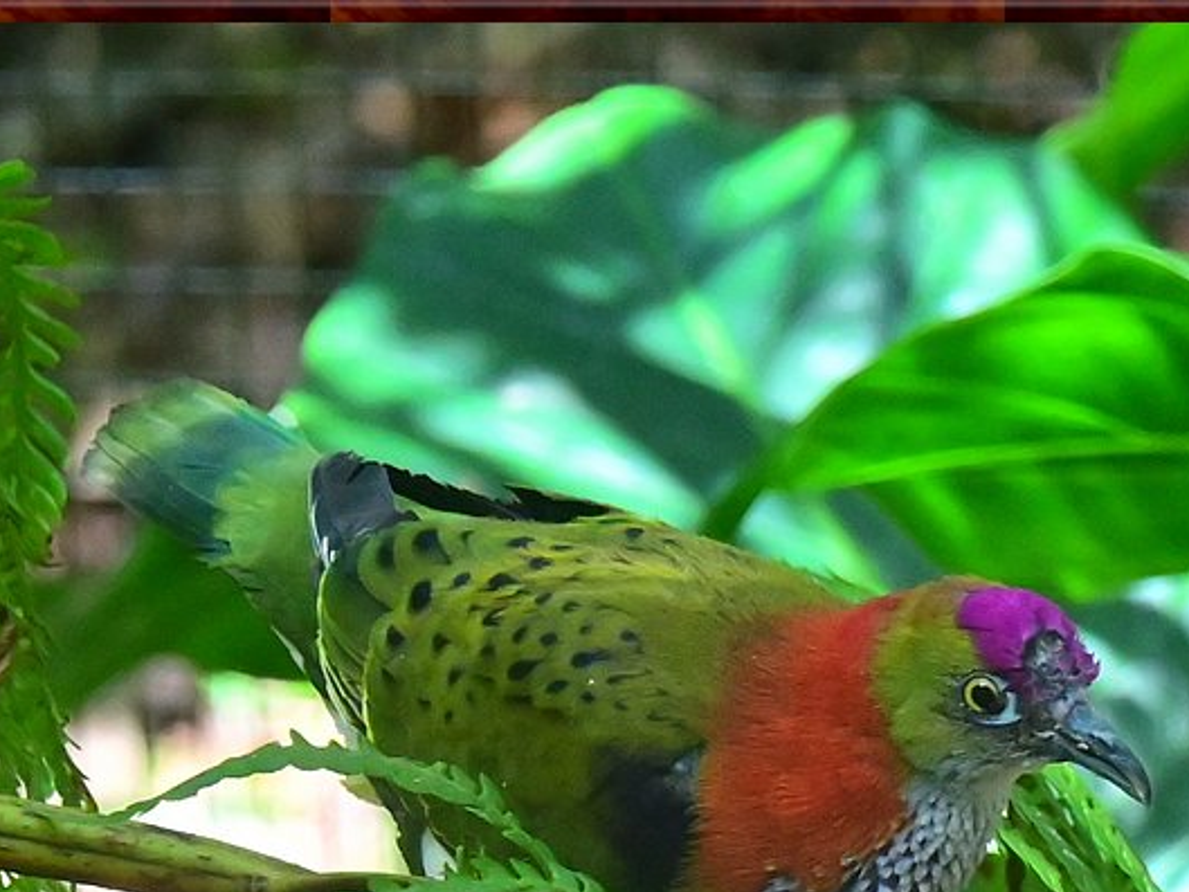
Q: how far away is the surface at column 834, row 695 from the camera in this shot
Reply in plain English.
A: 21.6 inches.
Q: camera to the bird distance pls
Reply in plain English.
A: 22.0 inches from the camera.
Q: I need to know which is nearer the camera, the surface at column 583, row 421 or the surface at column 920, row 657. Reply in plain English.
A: It looks like the surface at column 920, row 657 is nearer.
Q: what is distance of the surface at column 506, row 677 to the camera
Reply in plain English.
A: Depth: 22.3 inches.
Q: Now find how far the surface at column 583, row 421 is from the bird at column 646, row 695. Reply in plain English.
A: Straight line: 10.8 inches.
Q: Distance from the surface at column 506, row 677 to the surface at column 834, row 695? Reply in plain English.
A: Somewhere around 2.4 inches.
